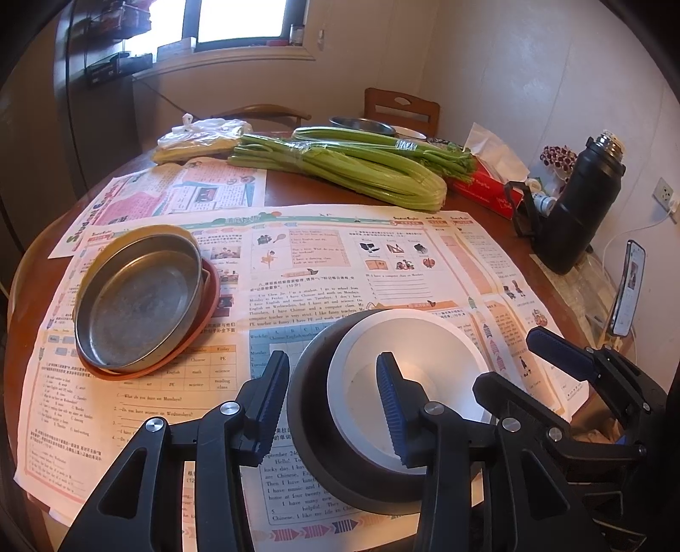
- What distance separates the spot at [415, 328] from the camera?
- 178 mm
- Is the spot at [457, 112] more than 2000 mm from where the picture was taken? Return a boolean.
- False
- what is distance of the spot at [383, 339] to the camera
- 176 mm
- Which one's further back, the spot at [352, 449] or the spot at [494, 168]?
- The spot at [494, 168]
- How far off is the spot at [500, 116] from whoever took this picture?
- 730 mm
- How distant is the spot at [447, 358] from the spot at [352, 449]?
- 97 mm
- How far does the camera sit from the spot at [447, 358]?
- 174 mm
